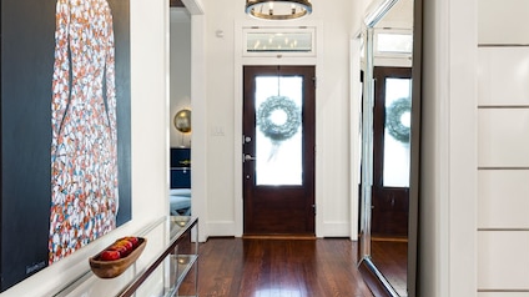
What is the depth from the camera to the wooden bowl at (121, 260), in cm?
169.8
